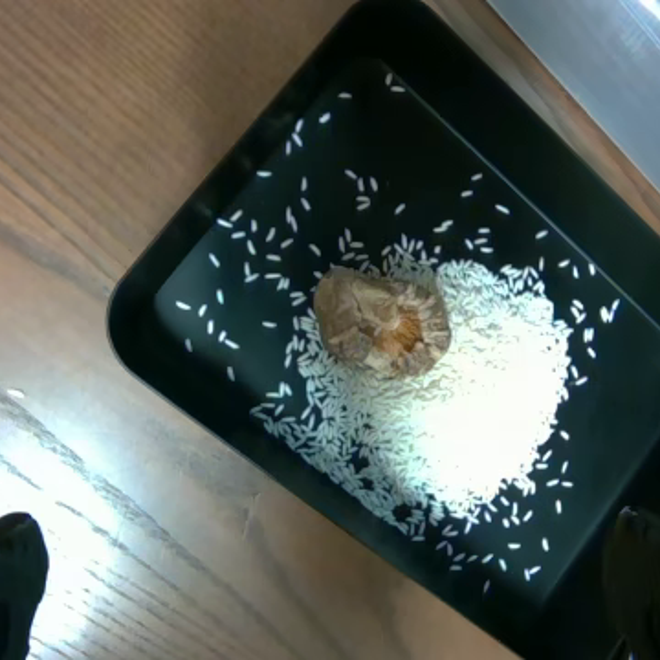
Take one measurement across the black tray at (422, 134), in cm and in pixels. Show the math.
True span ≈ 19.7 cm
Edges: (327, 514), (592, 174)
Apparent span = √((592 - 327)² + (514 - 174)²) = 431 px
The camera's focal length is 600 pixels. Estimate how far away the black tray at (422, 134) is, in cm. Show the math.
Distance = focal length × true span / apparent span = 600 × 19.7 / 431 = 27.4 cm
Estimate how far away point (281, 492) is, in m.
0.28
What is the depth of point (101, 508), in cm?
26.0
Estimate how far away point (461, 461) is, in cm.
29.2
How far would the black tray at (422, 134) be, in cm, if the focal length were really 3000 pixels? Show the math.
Distance = focal length × true span / apparent span = 3000 × 19.7 / 431 = 137.1 cm
